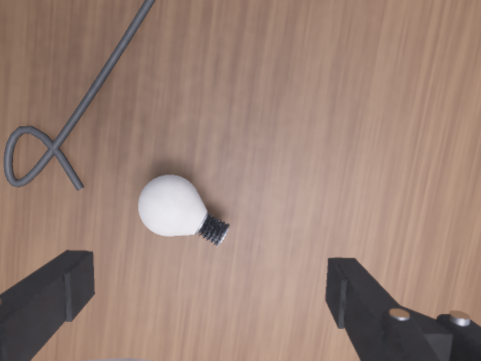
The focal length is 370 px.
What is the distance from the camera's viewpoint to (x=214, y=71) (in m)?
0.237

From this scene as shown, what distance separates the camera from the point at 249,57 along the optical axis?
23.6 centimetres

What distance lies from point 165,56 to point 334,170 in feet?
0.438

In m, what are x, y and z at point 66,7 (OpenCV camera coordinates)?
(-0.109, -0.108, 0.230)

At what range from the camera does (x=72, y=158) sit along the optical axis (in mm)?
243

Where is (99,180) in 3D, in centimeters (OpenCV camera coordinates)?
(-9.4, 0.0, 24.6)

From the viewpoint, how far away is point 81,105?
233 mm

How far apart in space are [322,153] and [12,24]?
214 mm

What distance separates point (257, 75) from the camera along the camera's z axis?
0.779 feet

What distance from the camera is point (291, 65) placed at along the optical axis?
23.7 cm

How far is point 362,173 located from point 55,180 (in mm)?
206

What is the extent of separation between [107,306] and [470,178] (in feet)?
0.872

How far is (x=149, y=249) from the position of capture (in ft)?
0.829

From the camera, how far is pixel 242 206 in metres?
0.249

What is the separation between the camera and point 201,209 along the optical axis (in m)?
0.223

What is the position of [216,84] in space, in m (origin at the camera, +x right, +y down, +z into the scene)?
(-0.015, -0.062, 0.238)

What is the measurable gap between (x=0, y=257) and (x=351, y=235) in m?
0.242

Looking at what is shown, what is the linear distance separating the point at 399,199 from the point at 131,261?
0.619ft
